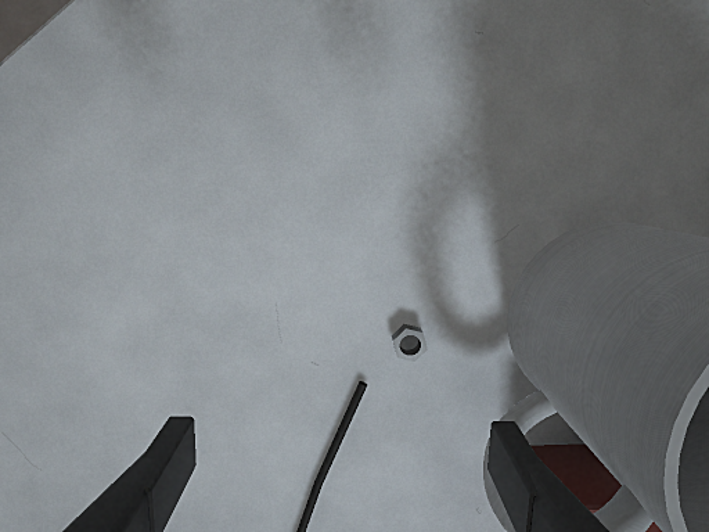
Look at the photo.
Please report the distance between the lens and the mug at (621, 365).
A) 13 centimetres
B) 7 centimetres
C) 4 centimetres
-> A
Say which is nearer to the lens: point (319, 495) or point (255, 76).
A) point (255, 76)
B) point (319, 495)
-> A
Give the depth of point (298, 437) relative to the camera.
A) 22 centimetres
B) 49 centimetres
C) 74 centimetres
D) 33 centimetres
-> A
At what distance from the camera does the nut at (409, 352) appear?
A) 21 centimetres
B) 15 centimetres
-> A
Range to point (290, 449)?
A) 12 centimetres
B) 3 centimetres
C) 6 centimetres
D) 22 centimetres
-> D
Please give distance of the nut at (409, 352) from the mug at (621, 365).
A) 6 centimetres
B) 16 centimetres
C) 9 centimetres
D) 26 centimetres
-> C
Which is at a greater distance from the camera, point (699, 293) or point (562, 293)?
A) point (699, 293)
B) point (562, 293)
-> B
